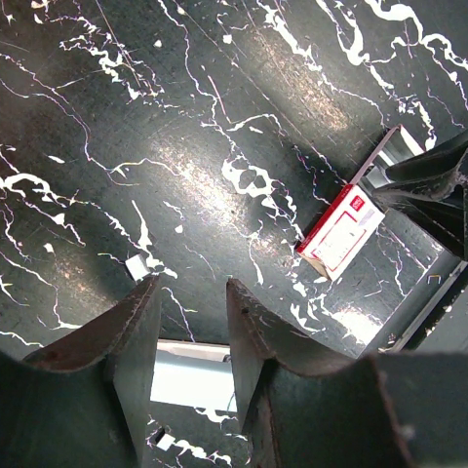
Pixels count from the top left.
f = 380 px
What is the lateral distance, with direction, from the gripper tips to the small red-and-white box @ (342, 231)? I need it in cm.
11.4 cm to the right

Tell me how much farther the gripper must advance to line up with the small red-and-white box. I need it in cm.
About 11.2 cm

